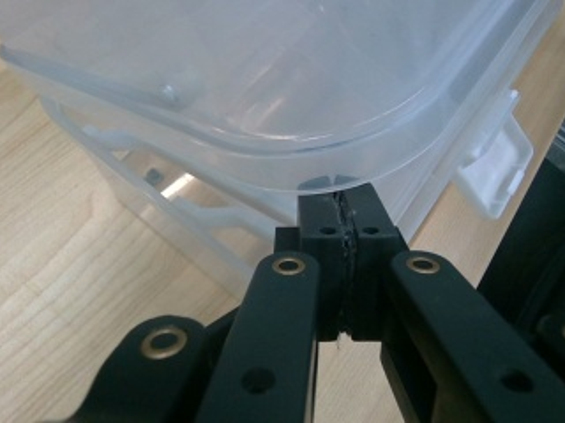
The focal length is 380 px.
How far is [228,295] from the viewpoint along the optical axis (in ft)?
0.833

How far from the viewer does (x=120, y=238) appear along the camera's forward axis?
0.259 metres

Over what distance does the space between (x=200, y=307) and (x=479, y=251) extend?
21.4 centimetres

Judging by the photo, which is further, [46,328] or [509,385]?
[46,328]

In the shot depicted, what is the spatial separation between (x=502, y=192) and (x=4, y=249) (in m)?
0.315

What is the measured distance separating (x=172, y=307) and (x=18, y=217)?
117 mm

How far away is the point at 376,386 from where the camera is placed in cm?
24.4

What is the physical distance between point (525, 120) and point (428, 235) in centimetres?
17.1

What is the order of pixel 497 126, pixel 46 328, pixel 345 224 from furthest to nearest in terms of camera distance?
1. pixel 46 328
2. pixel 497 126
3. pixel 345 224

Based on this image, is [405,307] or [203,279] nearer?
[405,307]

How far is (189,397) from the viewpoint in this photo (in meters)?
0.054

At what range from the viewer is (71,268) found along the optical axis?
248mm

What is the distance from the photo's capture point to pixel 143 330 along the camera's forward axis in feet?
0.205

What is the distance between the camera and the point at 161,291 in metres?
0.249

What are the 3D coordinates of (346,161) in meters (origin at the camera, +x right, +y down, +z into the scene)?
(0.022, -0.017, 0.128)

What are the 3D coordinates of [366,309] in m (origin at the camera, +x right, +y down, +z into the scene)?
(0.019, 0.022, 0.086)

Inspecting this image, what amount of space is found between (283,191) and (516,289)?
287 mm

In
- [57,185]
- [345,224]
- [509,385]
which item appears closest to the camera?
[509,385]

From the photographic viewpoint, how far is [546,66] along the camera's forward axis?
15.22 inches

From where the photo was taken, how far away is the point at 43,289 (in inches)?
9.49

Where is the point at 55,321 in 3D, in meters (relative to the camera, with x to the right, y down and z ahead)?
(-0.136, 0.066, 0.235)

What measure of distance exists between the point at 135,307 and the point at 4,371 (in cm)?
7.4

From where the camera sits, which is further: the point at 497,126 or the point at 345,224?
the point at 497,126
